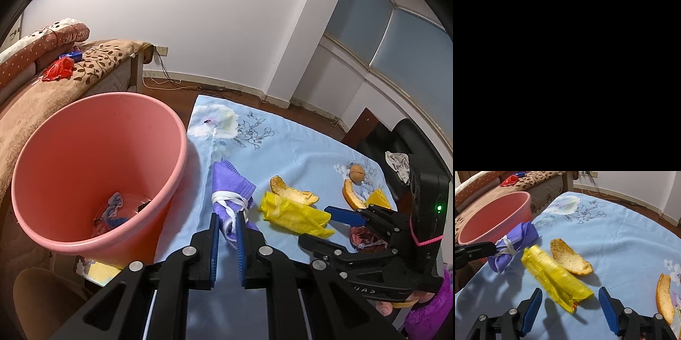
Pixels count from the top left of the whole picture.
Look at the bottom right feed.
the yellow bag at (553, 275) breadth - 3.3 cm
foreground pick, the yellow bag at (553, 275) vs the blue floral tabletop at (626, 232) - the yellow bag
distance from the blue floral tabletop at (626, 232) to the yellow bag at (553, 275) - 15.2 cm
